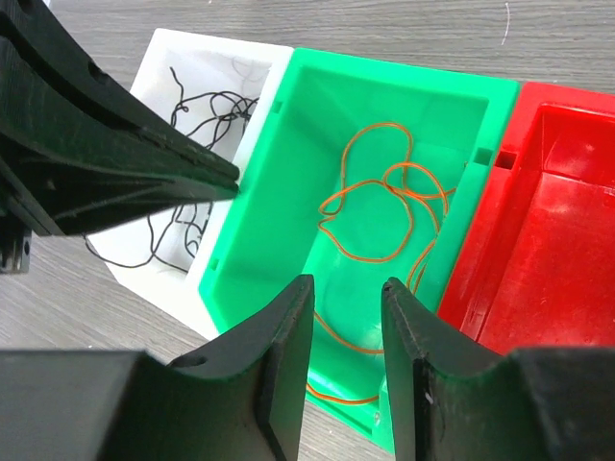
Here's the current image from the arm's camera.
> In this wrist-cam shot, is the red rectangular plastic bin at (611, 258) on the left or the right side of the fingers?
Right.
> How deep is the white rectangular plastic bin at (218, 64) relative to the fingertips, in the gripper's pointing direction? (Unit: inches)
6.8 in.
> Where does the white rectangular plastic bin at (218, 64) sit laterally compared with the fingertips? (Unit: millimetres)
Left 83 mm.
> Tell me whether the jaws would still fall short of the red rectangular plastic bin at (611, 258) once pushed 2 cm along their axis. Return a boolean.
True
